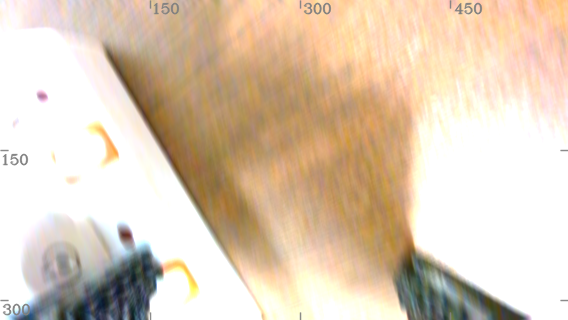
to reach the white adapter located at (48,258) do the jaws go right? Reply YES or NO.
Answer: NO
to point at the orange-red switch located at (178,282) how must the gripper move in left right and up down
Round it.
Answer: Left 4 centimeters and down 1 centimeter
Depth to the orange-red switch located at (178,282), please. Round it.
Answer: 10 centimeters
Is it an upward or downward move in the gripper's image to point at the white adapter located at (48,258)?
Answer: Up
